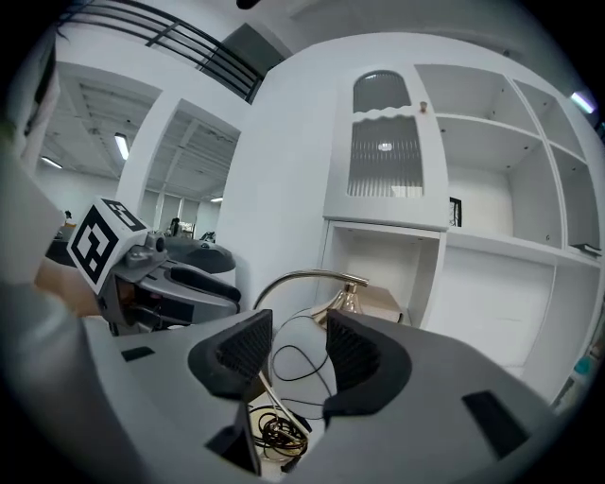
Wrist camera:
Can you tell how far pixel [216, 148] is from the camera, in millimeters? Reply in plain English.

The distance from the camera to pixel [216, 148] is 2048 millimeters.

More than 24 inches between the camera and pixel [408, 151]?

no

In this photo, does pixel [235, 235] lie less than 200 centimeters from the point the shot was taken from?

yes

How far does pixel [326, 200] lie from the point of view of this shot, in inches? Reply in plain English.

The z-distance from the camera to pixel [326, 200] is 14.9 inches.

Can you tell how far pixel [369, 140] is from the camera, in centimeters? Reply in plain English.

The camera sees pixel [369, 140] at a depth of 32.4 centimeters.

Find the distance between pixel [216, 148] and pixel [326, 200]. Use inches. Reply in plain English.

Pixel [216, 148] and pixel [326, 200] sit about 107.6 inches from each other.

